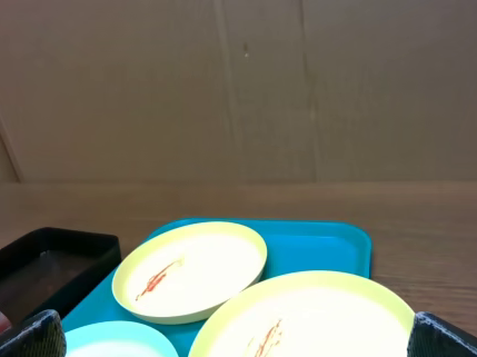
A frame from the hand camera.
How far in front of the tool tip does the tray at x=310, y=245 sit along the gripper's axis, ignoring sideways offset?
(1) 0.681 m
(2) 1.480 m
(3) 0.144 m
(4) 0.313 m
(4)
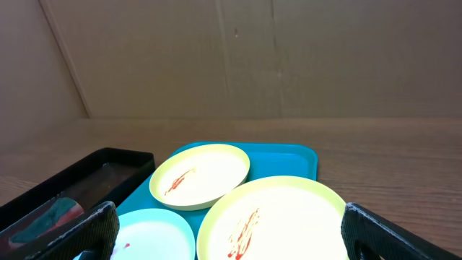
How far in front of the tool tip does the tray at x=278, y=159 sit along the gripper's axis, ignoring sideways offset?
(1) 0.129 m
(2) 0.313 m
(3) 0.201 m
(2)
